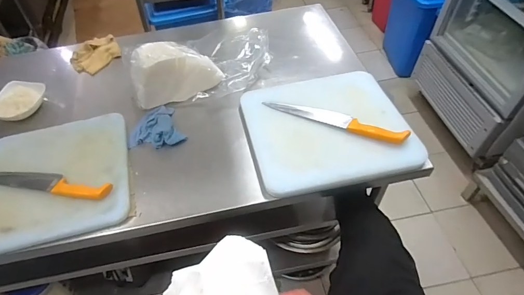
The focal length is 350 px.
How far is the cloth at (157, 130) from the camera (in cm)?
95.1
